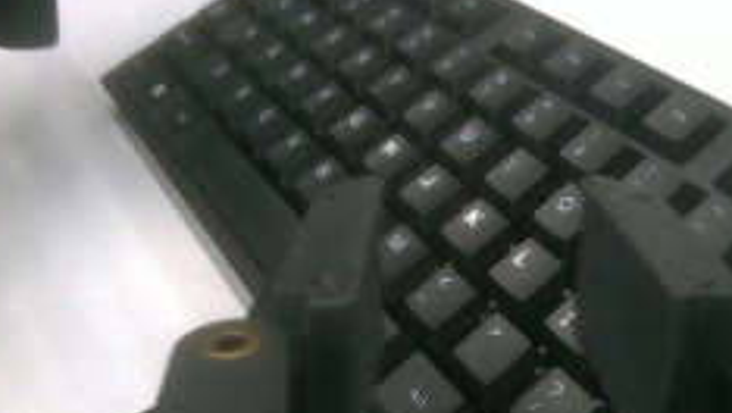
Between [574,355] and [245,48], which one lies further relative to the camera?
[245,48]

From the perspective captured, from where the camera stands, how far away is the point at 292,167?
0.210 m

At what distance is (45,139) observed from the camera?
29.5 cm

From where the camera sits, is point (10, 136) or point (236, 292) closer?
point (236, 292)

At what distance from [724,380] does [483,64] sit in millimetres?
155

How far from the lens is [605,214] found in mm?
87

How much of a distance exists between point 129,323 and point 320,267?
15.6 centimetres

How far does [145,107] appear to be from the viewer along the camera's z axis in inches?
10.19

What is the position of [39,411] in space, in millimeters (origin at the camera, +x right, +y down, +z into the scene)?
(-94, 59, 207)

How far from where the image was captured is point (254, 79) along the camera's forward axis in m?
0.251

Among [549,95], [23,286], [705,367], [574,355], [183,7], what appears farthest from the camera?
[183,7]

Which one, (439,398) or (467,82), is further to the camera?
(467,82)

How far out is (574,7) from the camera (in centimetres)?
24.8

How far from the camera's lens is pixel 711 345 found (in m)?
0.068

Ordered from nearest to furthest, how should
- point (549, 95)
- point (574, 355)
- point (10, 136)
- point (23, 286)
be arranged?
point (574, 355)
point (549, 95)
point (23, 286)
point (10, 136)

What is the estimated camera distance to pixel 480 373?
14.9 cm

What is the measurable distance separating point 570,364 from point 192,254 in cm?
13.1

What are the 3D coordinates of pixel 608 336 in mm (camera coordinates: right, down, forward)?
(31, 17, 86)

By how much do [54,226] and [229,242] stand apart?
89 millimetres

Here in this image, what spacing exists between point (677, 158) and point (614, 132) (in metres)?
0.017

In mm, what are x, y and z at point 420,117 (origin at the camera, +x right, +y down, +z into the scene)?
(17, -27, 203)

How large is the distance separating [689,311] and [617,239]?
0.056ft

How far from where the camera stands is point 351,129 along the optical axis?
0.209 meters
